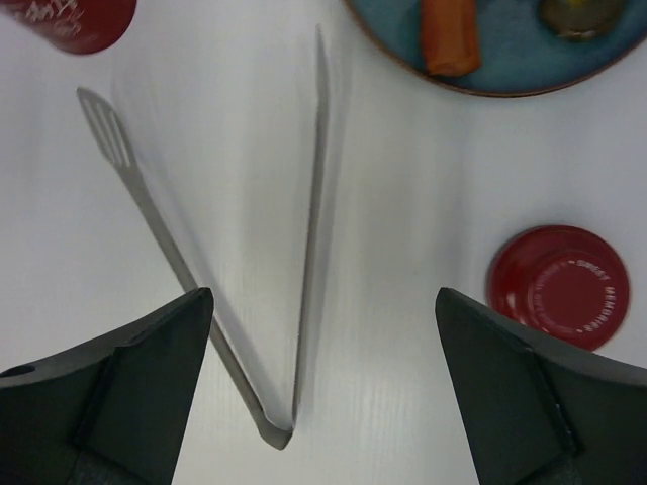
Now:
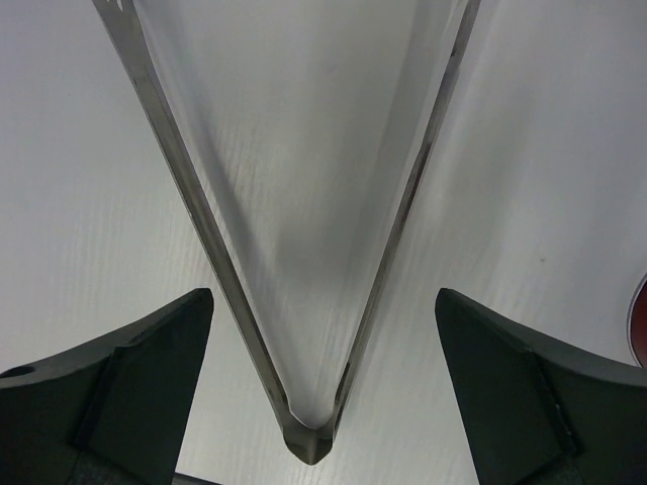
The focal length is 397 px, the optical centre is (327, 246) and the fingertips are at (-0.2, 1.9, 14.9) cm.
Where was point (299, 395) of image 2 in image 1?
[271, 405]
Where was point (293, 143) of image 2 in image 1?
[240, 226]
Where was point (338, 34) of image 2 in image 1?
[258, 156]
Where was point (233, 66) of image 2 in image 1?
[198, 184]
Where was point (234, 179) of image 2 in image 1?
[205, 254]
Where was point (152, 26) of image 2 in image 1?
[148, 171]
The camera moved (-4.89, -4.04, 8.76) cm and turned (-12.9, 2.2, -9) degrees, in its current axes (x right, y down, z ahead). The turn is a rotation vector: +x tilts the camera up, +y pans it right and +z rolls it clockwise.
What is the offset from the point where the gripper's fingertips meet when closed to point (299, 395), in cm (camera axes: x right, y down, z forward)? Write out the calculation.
In image 1: (271, 405)
Lens distortion: small
With the camera's turn undone = (271, 405) rotated by (12.9, -2.2, 9) degrees = (243, 298)
Shift in y = 298 − 395 = -97 px
Pixels from centre = 298 − 246 = 52 px
Depth = (focal length × move down − pixels from centre × move ahead) / shift = (397 × (-4.04) − 52 × 8.76) / (-97) = (-1603.88 − 455.52) / (-97) = -2059.4 / (-97) = 21.2 cm
Right of the camera = (x − centre x) × depth / focal length = (299 − 327) × 21.2 / 397 = -1.5 cm
Down from the camera = (y − centre y) × depth / focal length = (395 − 246) × 21.2 / 397 = 8.0 cm
Offset = (right, down, depth) − fingertips = (-1.5, 8.0, 21.2) − (-0.2, 1.9, 14.9) = (-1.3, 6.1, 6.3) cm
Is that point where the fingertips would close? no
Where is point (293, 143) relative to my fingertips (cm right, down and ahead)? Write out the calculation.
In image 1: (240, 226)
Lens distortion: small
With the camera's turn undone = (240, 226) rotated by (12.9, -2.2, 9) degrees = (232, 118)
Shift in x = 232 − 293 = -61 px
Pixels from centre = 232 − 327 = -95 px
Depth = (focal length × move right − pixels from centre × move ahead) / shift = (397 × (-4.89) − (-95) × 8.76) / (-61) = (-1941.33 − (-832.2)) / (-61) = -1109.13 / (-61) = 18.2 cm
Right of the camera = (x − centre x) × depth / focal length = (293 − 327) × 18.2 / 397 = -1.6 cm
Down from the camera = (y − centre y) × depth / focal length = (143 − 246) × 18.2 / 397 = -4.7 cm
Offset = (right, down, depth) − fingertips = (-1.6, -4.7, 18.2) − (-0.2, 1.9, 14.9) = (-1.4, -6.6, 3.3) cm
Is that point where the fingertips would close? no
